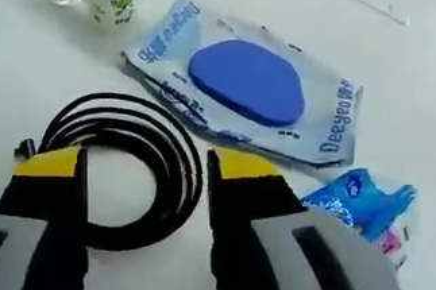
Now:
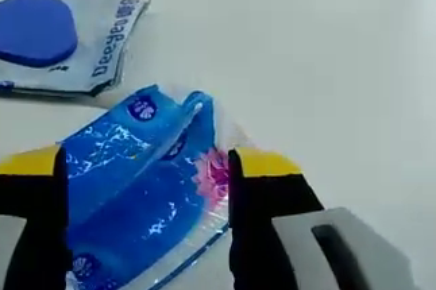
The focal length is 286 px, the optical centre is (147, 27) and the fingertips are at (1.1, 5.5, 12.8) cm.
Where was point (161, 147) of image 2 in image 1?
[369, 224]
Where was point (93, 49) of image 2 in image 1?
[321, 123]
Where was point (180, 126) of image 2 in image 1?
[393, 211]
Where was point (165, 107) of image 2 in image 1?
[367, 189]
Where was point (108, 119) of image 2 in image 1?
[328, 192]
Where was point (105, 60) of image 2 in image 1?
[335, 138]
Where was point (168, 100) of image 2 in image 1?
[370, 183]
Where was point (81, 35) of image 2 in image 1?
[308, 106]
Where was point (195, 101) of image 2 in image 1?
[407, 194]
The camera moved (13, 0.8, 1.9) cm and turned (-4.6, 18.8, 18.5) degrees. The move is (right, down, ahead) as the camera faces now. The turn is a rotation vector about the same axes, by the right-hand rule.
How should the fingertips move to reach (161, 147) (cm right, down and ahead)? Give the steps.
Match in image 1: (369, 224)
Lens distortion: too large to triangulate
Depth by eye ~ 15.9 cm
Right of the camera ~ 0.8 cm
Down from the camera ~ 7.1 cm
From the fingertips = (right, down, depth) - fingertips = (0.8, 7.1, 15.9) - (1.1, 5.5, 12.8) = (-0.3, 1.6, 3.1) cm
Between the fingers? no
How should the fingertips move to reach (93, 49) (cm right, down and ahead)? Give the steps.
Match in image 1: (321, 123)
Lens distortion: too large to triangulate
Depth by eye ~ 22.3 cm
Right of the camera = (x - centre x) * depth / focal length = (93 - 147) * 22.3 / 286 = -4.2 cm
Down from the camera = (y - centre y) * depth / focal length = (49 - 27) * 22.3 / 286 = 1.7 cm
From the fingertips = (right, down, depth) - fingertips = (-4.2, 1.7, 22.3) - (1.1, 5.5, 12.8) = (-5.3, -3.8, 9.5) cm
Between the fingers? no
